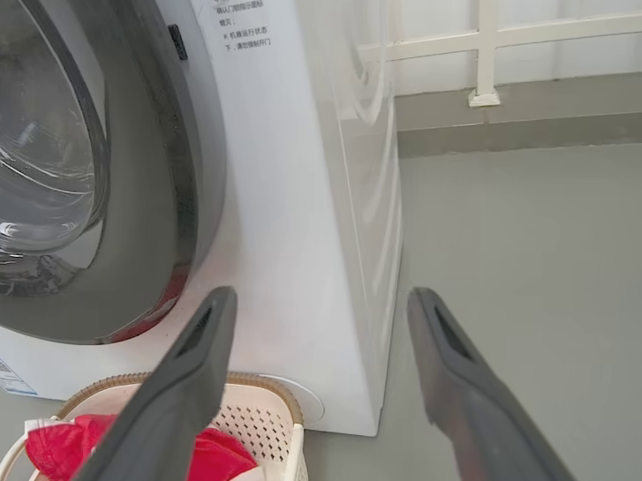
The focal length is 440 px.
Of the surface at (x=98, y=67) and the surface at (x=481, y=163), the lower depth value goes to the surface at (x=98, y=67).
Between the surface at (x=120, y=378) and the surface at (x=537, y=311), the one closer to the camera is the surface at (x=120, y=378).
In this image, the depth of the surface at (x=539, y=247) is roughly 77 centimetres.
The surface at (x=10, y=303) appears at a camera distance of 45 centimetres.
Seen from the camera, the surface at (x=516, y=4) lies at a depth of 103 centimetres.
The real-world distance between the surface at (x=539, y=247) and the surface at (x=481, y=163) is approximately 32 centimetres.
